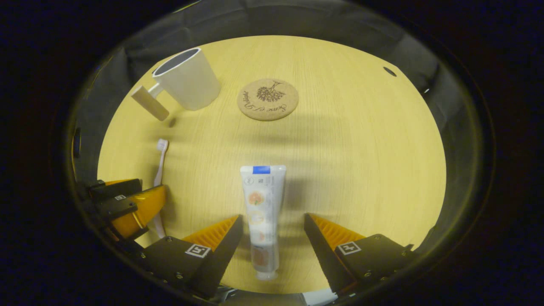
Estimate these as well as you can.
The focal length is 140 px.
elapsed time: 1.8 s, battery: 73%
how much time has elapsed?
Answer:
1.8 s has elapsed.
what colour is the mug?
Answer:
the mug is white on the outside.
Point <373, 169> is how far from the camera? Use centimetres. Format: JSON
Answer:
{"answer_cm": 16}
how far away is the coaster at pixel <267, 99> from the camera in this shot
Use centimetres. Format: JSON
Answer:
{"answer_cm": 20}
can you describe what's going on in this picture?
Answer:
it's a wide, round view of a light wooden table with a mug, a round coaster, a toothbrush and a tube on it. orange and black gripper fingers reach in from the bottom, on either side of the tube.
